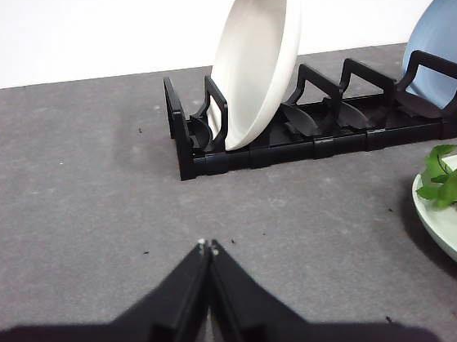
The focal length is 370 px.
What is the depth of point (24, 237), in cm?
33.1
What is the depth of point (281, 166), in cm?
40.9
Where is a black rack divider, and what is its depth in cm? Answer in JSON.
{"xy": [293, 138], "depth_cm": 44.8}
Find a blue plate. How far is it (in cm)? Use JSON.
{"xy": [436, 34], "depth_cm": 50.4}
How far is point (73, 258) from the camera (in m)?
0.306
